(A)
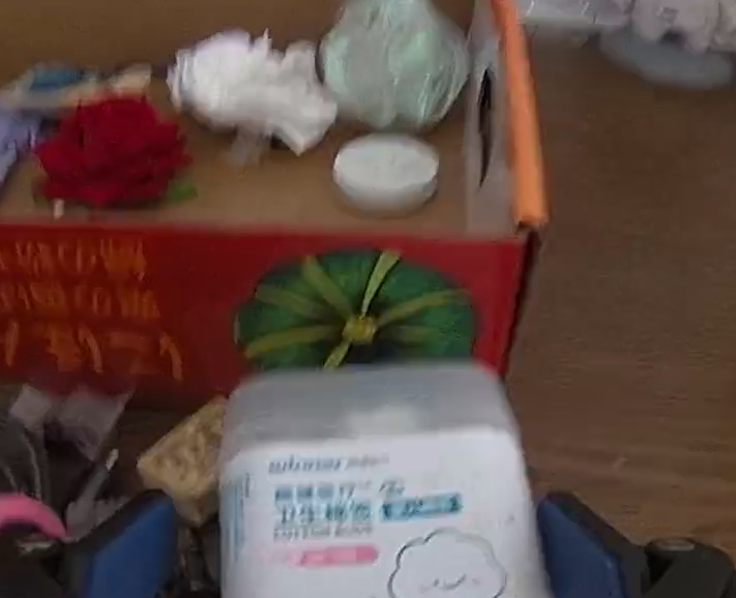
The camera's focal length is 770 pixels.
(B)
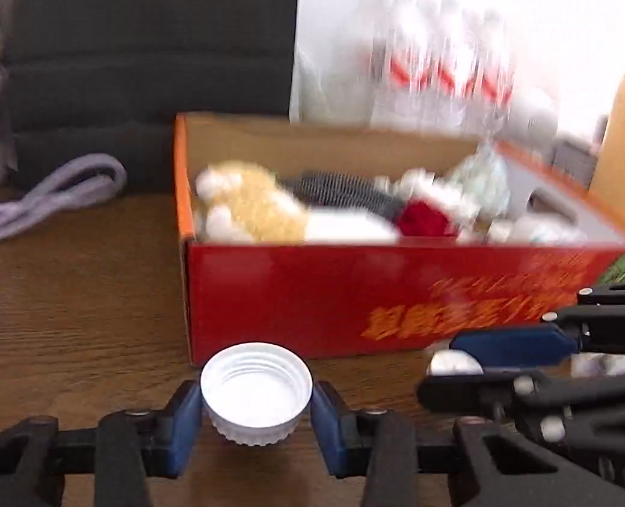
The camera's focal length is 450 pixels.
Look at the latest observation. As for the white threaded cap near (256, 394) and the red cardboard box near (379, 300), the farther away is the red cardboard box.
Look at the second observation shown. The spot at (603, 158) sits 49.5 cm from the camera.
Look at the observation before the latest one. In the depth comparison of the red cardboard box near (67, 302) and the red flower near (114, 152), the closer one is the red cardboard box.
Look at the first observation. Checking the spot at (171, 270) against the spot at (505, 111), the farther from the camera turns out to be the spot at (505, 111).
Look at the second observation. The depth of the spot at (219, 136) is 37.5 cm.
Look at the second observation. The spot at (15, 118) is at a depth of 32.5 cm.
